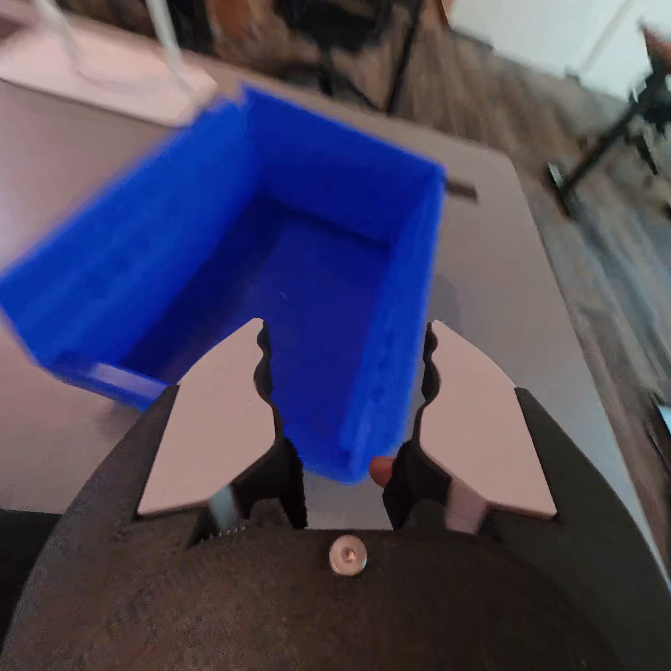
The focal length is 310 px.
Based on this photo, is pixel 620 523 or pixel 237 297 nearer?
pixel 620 523

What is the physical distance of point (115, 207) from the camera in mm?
206

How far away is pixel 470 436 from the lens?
0.242 feet

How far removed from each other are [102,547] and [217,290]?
268 millimetres

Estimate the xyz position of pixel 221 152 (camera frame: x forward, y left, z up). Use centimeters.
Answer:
(29.1, 10.3, 16.6)

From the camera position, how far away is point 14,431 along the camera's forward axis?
212mm

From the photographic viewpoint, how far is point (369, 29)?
4.966ft

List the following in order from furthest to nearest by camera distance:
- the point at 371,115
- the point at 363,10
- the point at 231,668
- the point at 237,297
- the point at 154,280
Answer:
the point at 363,10 → the point at 371,115 → the point at 237,297 → the point at 154,280 → the point at 231,668

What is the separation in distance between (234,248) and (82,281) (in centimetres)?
15.5

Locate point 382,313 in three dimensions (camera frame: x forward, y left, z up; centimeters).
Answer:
(29.9, -4.6, 2.1)

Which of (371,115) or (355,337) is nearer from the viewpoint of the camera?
(355,337)

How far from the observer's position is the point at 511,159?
7.196ft

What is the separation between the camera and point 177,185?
0.825 feet

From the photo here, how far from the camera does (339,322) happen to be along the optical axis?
31.0cm

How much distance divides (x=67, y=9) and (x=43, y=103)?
2.391m

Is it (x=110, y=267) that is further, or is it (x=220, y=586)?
(x=110, y=267)

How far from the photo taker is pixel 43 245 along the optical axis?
6.82 inches

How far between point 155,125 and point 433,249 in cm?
40.6

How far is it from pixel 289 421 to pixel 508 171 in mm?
597

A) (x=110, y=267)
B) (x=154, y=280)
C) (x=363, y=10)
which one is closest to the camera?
(x=110, y=267)

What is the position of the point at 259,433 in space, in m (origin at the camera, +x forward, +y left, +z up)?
(0.076, 0.018, -0.024)

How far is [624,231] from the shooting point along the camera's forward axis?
199.1 cm

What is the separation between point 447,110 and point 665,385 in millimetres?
2306
